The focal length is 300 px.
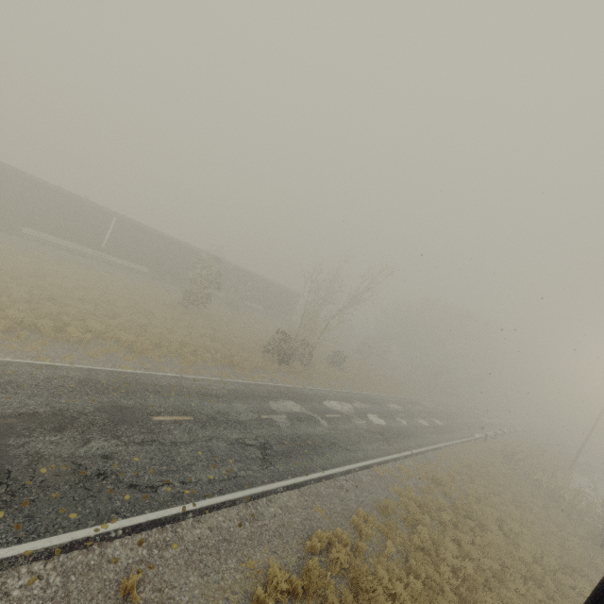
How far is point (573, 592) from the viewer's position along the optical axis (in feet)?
38.5

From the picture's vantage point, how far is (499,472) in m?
23.1

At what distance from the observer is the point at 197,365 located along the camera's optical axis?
1723 centimetres

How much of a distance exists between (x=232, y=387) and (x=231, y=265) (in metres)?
23.8

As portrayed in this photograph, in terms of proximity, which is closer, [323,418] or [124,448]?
[124,448]

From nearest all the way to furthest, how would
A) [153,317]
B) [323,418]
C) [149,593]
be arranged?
[149,593], [323,418], [153,317]

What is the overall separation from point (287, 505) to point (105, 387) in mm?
7646

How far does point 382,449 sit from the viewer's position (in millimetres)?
17016

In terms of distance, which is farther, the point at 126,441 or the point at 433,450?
the point at 433,450

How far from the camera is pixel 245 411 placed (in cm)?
1390

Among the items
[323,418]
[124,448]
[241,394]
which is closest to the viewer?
[124,448]

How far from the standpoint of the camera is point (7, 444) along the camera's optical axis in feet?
23.4

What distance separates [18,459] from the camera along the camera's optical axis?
6.94m

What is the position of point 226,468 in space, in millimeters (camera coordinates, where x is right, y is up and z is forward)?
(-2466, -5408, 9805)

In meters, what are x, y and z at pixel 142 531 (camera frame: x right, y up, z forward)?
(-3.61, -5.22, 6.86)

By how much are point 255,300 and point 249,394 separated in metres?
26.6

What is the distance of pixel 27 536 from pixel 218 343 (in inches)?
616

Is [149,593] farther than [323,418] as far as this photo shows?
No

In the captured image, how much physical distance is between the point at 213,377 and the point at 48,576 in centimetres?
1092

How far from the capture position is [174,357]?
1681 centimetres
